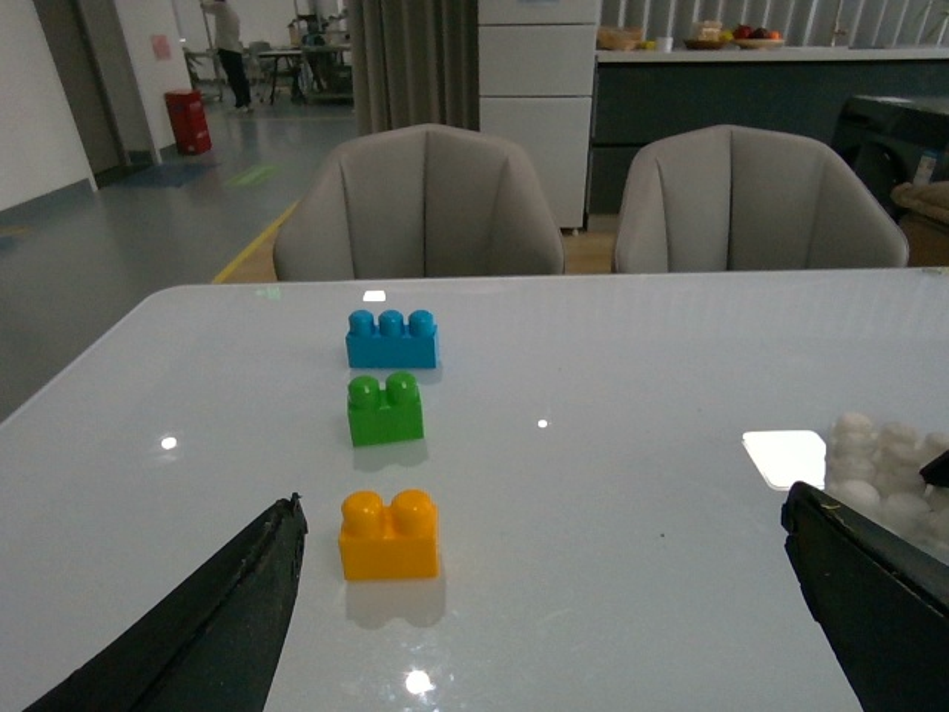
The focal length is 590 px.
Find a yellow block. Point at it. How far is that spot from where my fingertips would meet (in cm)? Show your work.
Where the fingertips would meet: pixel (526, 489), depth ~ 10.2 cm
Yellow block: pixel (390, 534), depth ~ 37.8 cm
Ahead = object depth - fingertip depth = 37.8 - 10.2 = 27.6 cm
Right of the fingertips ~ -6.3 cm
Down from the fingertips ~ 8.7 cm
Straight-line distance = sqrt(ahead**2 + right**2 + down**2) = sqrt(27.6**2 + (-6.3)**2 + 8.7**2) = 29.6 cm
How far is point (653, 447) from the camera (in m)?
0.520
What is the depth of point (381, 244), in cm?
104.5
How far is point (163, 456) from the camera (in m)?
0.528
